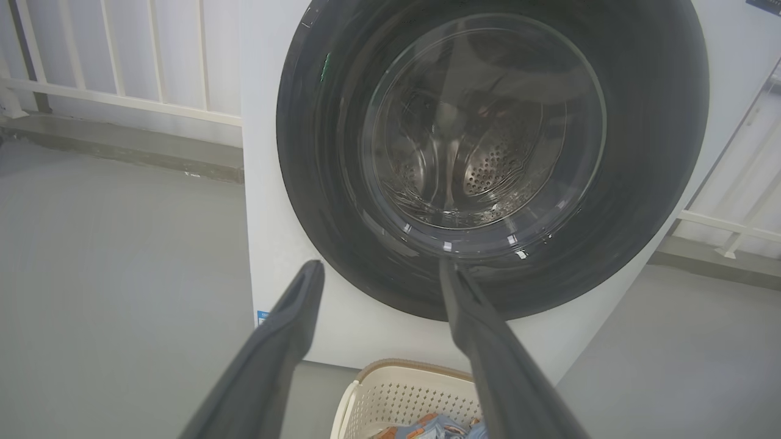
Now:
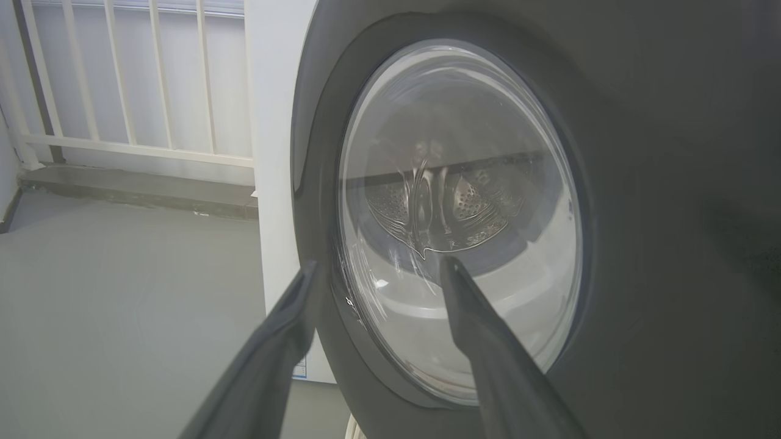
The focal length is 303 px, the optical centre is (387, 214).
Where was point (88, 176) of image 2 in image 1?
[75, 128]
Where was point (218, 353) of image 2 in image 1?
[202, 323]
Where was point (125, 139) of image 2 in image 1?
[113, 89]
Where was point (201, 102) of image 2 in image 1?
[194, 53]
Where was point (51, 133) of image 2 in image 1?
[34, 78]
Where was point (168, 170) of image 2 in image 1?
[159, 126]
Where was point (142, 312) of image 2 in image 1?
[123, 274]
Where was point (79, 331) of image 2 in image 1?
[54, 291]
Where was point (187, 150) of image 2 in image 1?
[178, 105]
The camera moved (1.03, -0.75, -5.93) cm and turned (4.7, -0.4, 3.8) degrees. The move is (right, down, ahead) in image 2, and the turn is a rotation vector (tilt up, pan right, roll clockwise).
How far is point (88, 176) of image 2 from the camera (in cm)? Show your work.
Same point in image 1: (75, 128)
Lens distortion: too large to triangulate
Depth ≈ 135.6 cm
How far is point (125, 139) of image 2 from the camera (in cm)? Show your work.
Same point in image 1: (113, 89)
Lens distortion: too large to triangulate
Depth ≈ 128.7 cm
